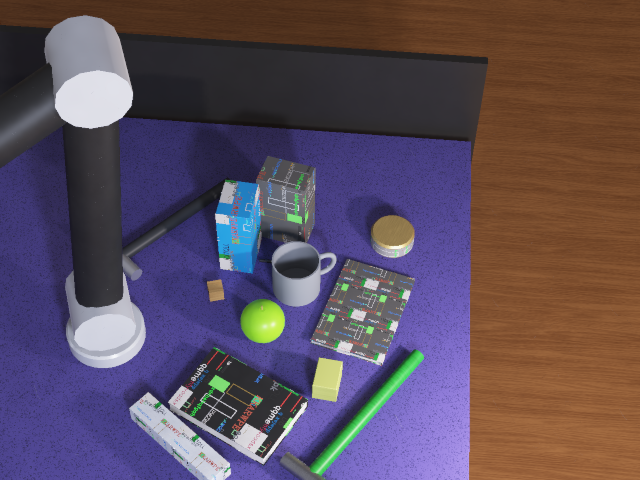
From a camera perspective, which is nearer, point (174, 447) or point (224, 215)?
point (174, 447)

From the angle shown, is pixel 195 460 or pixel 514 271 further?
pixel 514 271

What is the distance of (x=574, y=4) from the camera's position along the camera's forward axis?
3723mm

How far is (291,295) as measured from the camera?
6.949ft

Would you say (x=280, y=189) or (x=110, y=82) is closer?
(x=110, y=82)

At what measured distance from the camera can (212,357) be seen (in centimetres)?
204.1

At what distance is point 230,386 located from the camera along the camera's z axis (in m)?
2.00

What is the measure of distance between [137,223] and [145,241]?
71 millimetres

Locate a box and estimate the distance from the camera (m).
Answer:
(238, 226), 2.085 m

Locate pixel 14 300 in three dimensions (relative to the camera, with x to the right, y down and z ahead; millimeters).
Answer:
(-572, 113, 2146)

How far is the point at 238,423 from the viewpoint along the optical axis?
1.96 metres

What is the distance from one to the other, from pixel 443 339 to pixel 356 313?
16.7 cm

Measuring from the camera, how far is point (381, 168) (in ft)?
7.75

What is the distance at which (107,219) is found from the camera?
179.6cm

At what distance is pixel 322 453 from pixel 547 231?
1402mm

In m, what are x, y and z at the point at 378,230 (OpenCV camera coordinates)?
(0.113, -0.018, 2.215)

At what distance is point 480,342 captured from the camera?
289.9 cm

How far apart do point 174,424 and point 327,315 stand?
1.178ft
